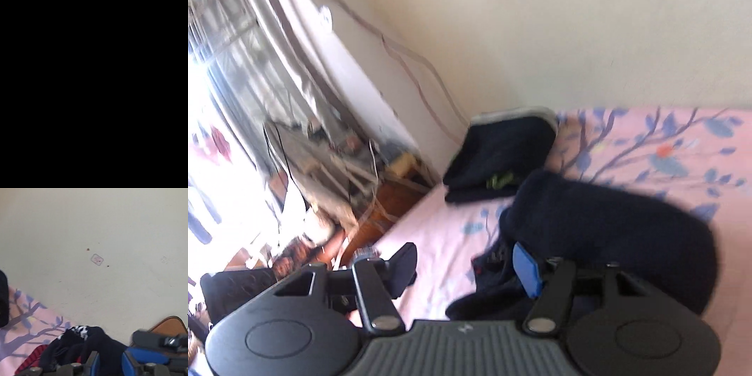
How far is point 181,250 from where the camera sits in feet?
1.927

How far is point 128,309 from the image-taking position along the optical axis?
23.18 inches

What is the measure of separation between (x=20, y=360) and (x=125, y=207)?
48.3 centimetres

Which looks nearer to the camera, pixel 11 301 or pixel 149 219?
pixel 11 301

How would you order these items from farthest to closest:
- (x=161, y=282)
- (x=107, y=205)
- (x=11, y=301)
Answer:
1. (x=161, y=282)
2. (x=107, y=205)
3. (x=11, y=301)

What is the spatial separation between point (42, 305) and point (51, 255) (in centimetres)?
14.4

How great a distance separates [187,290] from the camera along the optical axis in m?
0.622

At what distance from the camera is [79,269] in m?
0.535

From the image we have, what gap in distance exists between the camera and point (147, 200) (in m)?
0.534

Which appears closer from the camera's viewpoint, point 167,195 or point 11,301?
point 11,301

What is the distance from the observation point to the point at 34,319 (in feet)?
1.440

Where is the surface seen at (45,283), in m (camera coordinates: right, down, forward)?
(-0.139, 0.003, 0.524)

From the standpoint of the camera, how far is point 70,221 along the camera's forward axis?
50.6 cm

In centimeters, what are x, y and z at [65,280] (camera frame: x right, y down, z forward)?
(-8.3, -0.5, 53.4)

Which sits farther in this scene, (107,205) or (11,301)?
(107,205)

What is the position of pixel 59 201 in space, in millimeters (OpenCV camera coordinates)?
(-100, -229, 491)

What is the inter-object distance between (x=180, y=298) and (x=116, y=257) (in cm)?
28.3

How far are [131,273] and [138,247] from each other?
85 millimetres

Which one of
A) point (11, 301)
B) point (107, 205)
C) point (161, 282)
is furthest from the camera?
point (161, 282)

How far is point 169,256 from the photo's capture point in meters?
0.582

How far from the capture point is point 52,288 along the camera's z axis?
531mm

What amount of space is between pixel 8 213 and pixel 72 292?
302 millimetres

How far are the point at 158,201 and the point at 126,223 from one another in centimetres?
13.8
